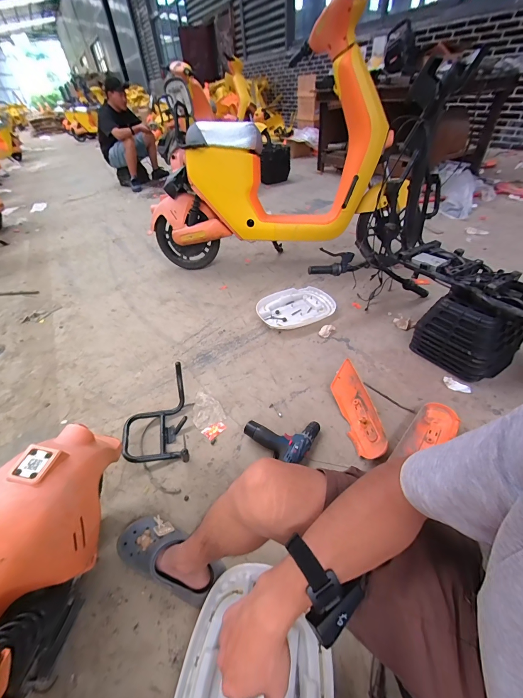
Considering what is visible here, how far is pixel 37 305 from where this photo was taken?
5.217ft

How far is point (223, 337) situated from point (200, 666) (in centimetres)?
98.2

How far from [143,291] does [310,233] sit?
0.991 meters

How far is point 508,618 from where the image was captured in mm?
222

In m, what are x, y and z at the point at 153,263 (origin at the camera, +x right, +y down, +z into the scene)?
(-0.715, -0.564, 1.889)

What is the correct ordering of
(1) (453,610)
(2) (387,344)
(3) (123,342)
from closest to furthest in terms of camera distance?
1. (1) (453,610)
2. (2) (387,344)
3. (3) (123,342)

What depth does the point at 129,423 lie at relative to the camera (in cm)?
90.9

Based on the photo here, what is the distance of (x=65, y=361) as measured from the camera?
123.4 cm

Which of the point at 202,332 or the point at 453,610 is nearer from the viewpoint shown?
the point at 453,610

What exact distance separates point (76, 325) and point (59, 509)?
3.935 feet

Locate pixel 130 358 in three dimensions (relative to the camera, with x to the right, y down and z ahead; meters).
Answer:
(-0.558, 0.042, 1.217)

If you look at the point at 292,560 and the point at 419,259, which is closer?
the point at 292,560

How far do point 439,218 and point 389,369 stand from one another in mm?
1651

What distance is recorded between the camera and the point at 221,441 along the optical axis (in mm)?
901

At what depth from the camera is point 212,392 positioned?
104.3 centimetres

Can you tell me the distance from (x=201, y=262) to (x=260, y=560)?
5.156 feet

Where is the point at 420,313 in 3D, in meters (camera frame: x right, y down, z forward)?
(0.712, -0.161, 1.278)

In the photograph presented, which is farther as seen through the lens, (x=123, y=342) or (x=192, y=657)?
(x=123, y=342)

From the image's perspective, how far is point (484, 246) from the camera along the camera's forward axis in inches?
71.87

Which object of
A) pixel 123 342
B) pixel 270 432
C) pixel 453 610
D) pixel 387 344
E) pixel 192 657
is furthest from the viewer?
pixel 123 342

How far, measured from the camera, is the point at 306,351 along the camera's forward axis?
3.803 ft

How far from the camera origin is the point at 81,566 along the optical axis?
1.633ft

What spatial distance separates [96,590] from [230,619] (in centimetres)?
52.4
